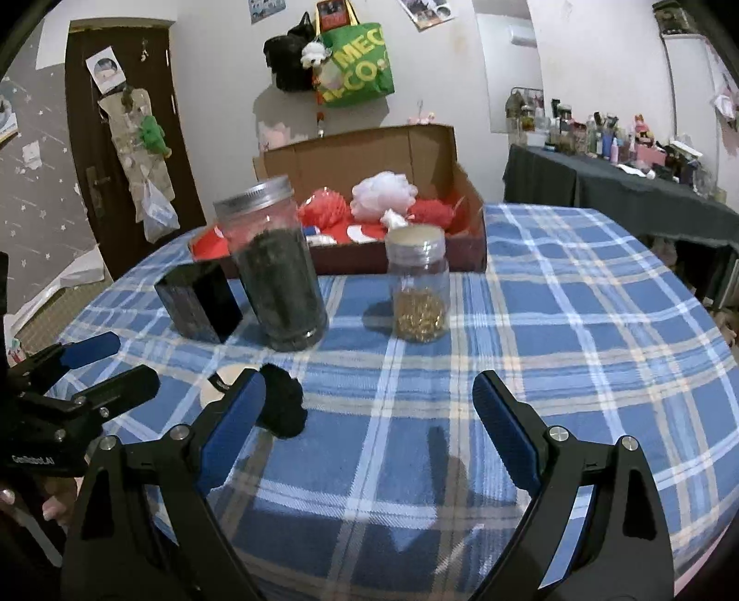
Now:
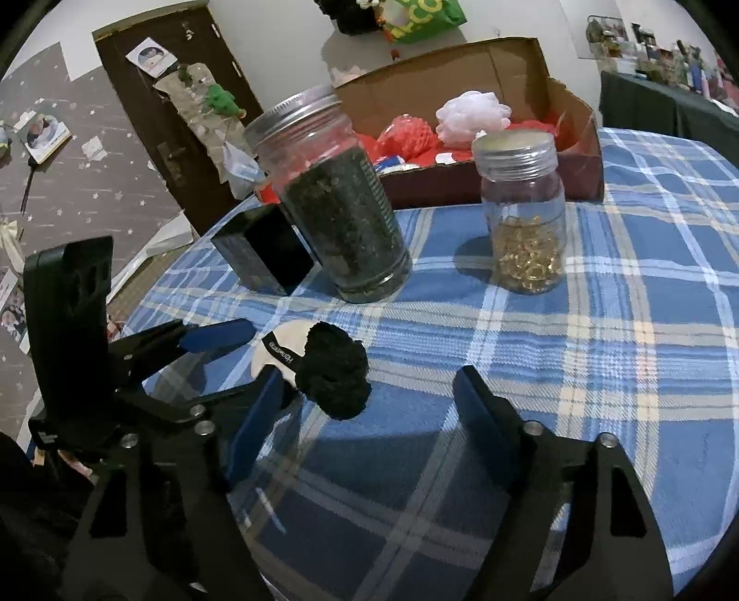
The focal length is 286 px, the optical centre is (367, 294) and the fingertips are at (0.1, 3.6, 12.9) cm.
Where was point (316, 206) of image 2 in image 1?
[265, 273]
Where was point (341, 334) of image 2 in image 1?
[284, 372]
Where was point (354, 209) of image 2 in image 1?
[292, 277]
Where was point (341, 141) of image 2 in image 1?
[290, 225]
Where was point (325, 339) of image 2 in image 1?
[273, 375]
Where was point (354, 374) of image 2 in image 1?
[296, 402]
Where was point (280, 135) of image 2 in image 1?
[248, 215]
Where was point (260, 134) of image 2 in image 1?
[229, 209]
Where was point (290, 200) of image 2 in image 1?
[246, 266]
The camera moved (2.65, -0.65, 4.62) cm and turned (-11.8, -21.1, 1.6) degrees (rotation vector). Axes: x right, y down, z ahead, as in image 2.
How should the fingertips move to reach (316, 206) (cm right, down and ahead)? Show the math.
Match in image 1: (265, 273)
Lens distortion: too large to triangulate
Estimated depth: about 14.3 cm
Right of the camera: about -2.7 cm
Down from the camera: about -4.6 cm
From the fingertips = (right, down, depth) - fingertips = (-2.7, -4.6, 14.3) - (0.1, 3.6, 12.9) = (-2.8, -8.2, 1.4) cm
If I closed now, would that point be between the fingertips? no
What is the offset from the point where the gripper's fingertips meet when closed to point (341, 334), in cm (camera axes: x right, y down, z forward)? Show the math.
Match in image 1: (284, 372)
Lens distortion: too large to triangulate
Estimated depth: about 13.6 cm
Right of the camera = (x - centre x) * depth / focal length = (341 - 367) * 13.6 / 286 = -1.2 cm
Down from the camera = (y - centre y) * depth / focal length = (334 - 294) * 13.6 / 286 = 1.9 cm
From the fingertips = (right, down, depth) - fingertips = (-1.2, 1.9, 13.6) - (0.1, 3.6, 12.9) = (-1.3, -1.7, 0.7) cm
If I closed now, would that point be between the fingertips? maybe
